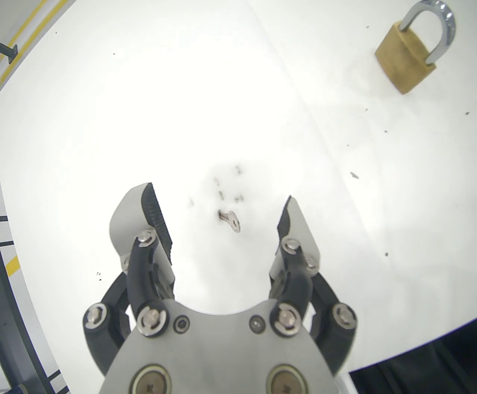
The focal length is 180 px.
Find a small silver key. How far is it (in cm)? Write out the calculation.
Location: (231, 221)
Opposite edges: (220, 210), (240, 226)
Apparent size = √((240 − 220)² + (226 − 210)²) = 26 px
Actual size ≈ 2.5 cm
Depth = focal length × actual size ÷ apparent size = 180 × 2.5 ÷ 26 = 17.3 cm
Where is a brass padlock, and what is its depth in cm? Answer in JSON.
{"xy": [408, 63], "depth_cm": 11.7}
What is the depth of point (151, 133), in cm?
19.7
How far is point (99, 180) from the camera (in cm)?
21.5
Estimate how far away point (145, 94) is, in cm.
20.0
